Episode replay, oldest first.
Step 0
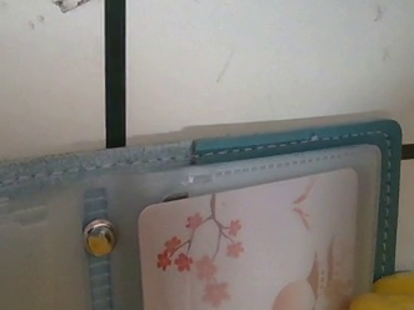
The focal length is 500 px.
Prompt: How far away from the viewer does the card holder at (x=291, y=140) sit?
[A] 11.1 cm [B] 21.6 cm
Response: [A]

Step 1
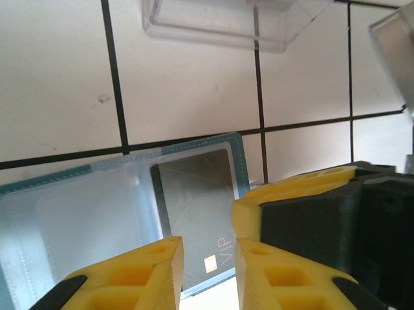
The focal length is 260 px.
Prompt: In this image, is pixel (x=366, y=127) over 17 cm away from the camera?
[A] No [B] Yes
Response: [B]

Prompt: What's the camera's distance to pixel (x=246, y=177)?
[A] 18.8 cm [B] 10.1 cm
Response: [A]

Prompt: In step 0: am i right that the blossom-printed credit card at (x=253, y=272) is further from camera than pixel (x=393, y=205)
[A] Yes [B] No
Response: [B]

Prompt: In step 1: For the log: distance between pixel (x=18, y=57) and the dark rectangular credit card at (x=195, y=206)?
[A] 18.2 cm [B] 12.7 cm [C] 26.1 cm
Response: [B]

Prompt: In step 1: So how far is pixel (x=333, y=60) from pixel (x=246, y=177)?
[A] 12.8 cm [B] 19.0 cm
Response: [A]

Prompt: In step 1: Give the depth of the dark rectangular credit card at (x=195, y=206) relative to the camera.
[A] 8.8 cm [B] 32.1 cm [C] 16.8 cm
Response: [C]

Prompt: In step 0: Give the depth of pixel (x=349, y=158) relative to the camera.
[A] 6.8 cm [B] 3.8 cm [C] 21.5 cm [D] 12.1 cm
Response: [D]

